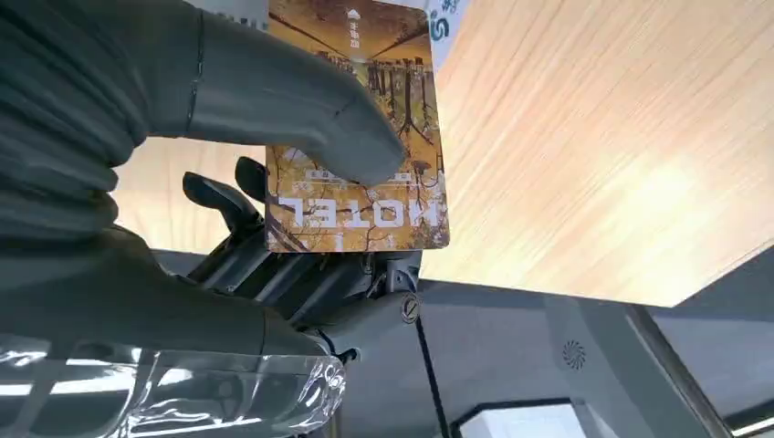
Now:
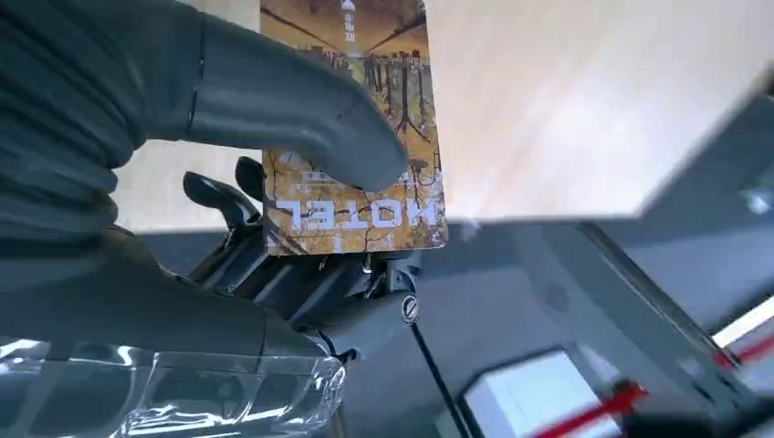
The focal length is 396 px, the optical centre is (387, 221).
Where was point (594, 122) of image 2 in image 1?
[642, 218]
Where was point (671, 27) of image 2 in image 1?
[735, 148]
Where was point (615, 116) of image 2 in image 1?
[664, 215]
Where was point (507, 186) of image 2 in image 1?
[547, 260]
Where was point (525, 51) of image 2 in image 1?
[588, 153]
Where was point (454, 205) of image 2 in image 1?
[493, 269]
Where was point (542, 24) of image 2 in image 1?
[609, 133]
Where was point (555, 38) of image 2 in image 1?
[619, 146]
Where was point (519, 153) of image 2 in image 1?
[564, 235]
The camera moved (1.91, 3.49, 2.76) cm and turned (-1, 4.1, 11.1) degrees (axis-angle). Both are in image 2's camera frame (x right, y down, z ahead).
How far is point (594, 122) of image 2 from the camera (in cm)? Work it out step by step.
In image 1: (642, 218)
Lens distortion: small
Without the rotation = (642, 218) rotated by (1, -4.1, -11.1) degrees = (598, 167)
Shift in y = 167 - 122 = 45 px
Pixels from centre = 167 - 221 = -54 px
Depth = (focal length · move down - pixels from centre · move ahead) / shift = (396 · 3.49 - (-54) · 2.76) / 45 = (1382.04 - (-149.04)) / 45 = 1531.08 / 45 = 34.0 cm
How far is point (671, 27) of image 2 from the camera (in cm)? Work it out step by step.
In image 1: (735, 148)
Lens distortion: small
Without the rotation = (735, 148) rotated by (1, -4.1, -11.1) degrees = (670, 85)
Shift in y = 85 - 27 = 58 px
Pixels from centre = 85 - 221 = -136 px
Depth = (focal length · move down - pixels from centre · move ahead) / shift = (396 · 3.49 - (-136) · 2.76) / 58 = (1382.04 - (-375.36)) / 58 = 1757.4 / 58 = 30.3 cm
